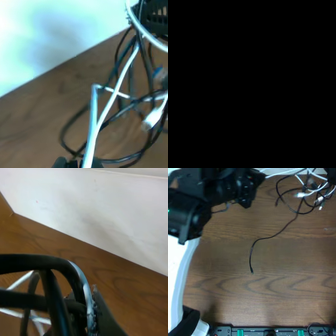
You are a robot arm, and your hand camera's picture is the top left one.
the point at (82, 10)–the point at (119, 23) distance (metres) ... 0.27
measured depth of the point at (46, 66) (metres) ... 0.73
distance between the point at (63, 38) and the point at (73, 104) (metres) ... 0.21
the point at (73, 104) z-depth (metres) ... 0.68
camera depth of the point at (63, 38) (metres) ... 0.70
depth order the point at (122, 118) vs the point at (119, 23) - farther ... point at (119, 23)
